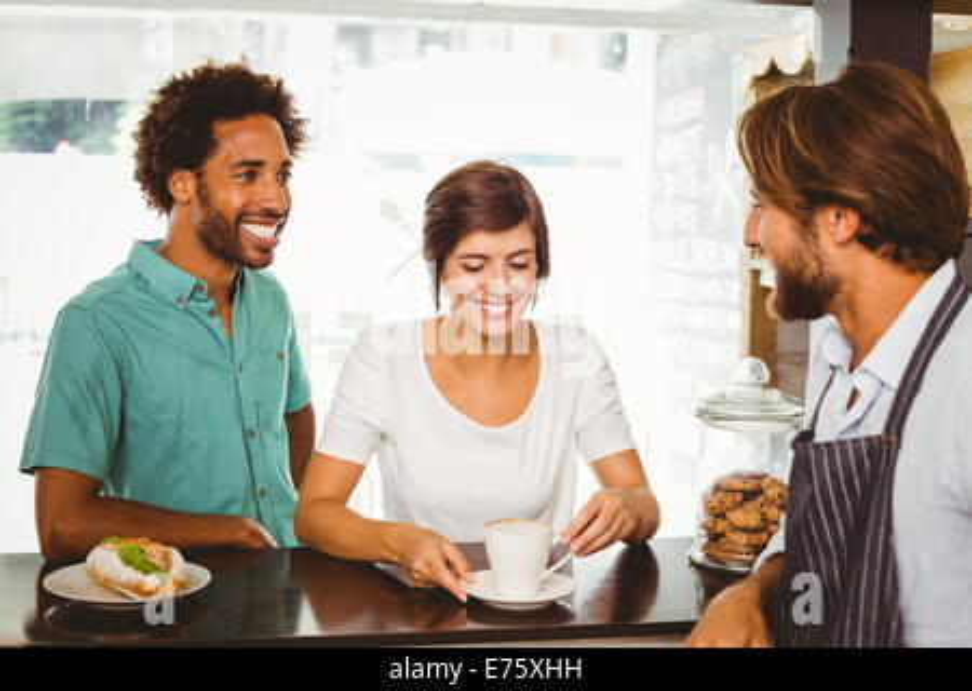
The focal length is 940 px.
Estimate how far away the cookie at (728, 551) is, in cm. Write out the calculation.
Edge pixels: (702, 549), (761, 551)
Real size ≈ 9.8 cm
Size in the image = √((761 - 702)² + (551 - 549)²) = 59 px
Distance from the camera = focal length · real size / size in the image = 940 · 9.8 / 59 = 156.1 cm
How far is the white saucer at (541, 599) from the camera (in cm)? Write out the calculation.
Edge pixels: (466, 586), (574, 591)
Real size ≈ 15.4 cm
Size in the image = √((574 - 466)² + (591 - 586)²) = 108 px
Distance from the camera = focal length · real size / size in the image = 940 · 15.4 / 108 = 134.0 cm
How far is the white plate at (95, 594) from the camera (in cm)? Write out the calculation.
Edge pixels: (41, 583), (211, 581)
Real size ≈ 24.4 cm
Size in the image = √((211 - 41)² + (583 - 581)²) = 170 px
Distance from the camera = focal length · real size / size in the image = 940 · 24.4 / 170 = 134.9 cm
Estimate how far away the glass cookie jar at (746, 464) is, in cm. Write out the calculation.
Edge pixels: (757, 358), (712, 570)
Real size ≈ 37.0 cm
Size in the image = √((757 - 712)² + (570 - 358)²) = 217 px
Distance from the camera = focal length · real size / size in the image = 940 · 37.0 / 217 = 160.3 cm
